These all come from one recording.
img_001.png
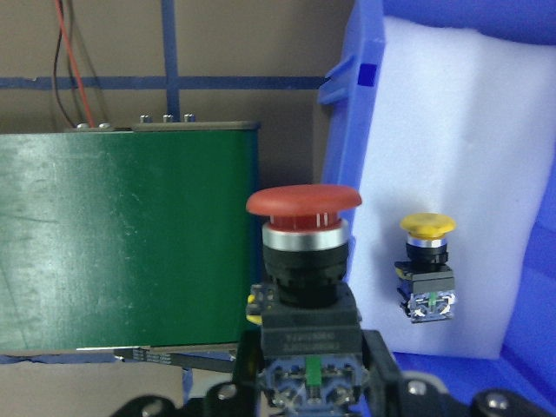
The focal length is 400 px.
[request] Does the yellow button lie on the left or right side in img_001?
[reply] right
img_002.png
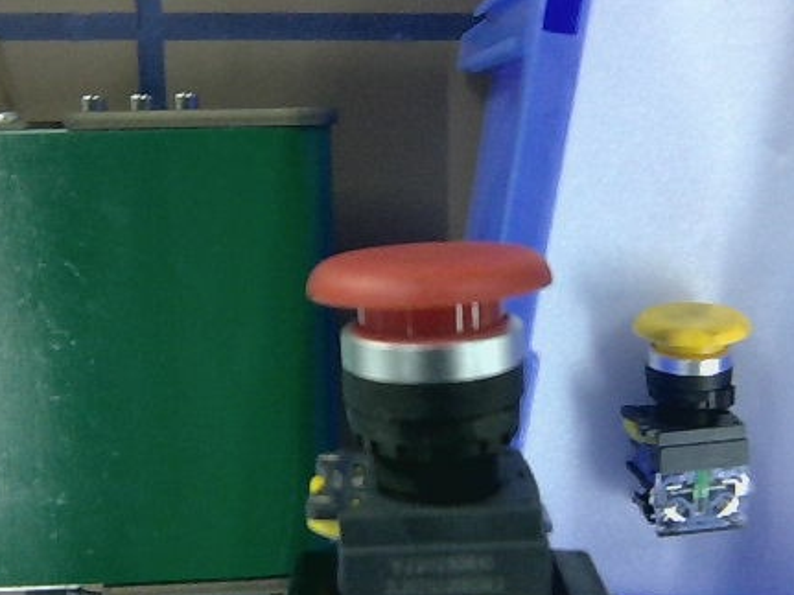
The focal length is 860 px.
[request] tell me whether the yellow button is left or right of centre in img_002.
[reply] right
